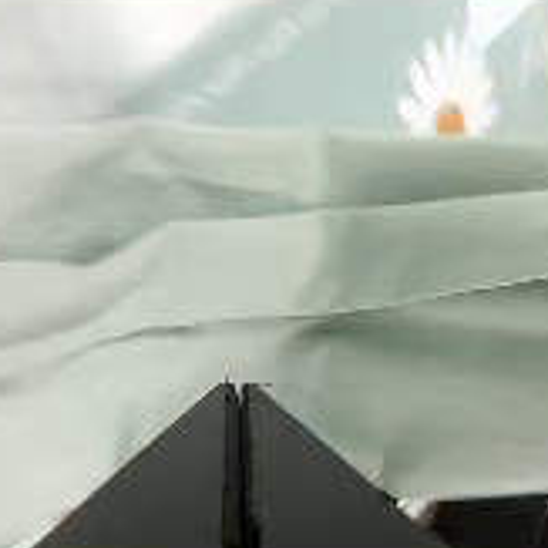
Checking the point at (529, 68) against the point at (206, 25), the one with less depth is the point at (206, 25).
Checking the point at (31, 482) against the point at (280, 42), the one with less depth is the point at (31, 482).
Checking the point at (260, 62) against the point at (92, 55), the one with less depth is the point at (92, 55).
Measured from the camera, the point at (35, 479) is 31.8 cm away.
A straight line from the point at (31, 482) to the point at (260, 62) would be 20.5 cm long.
The 3D distance between the point at (35, 479) and the point at (206, 25) comes to 19.7 cm.
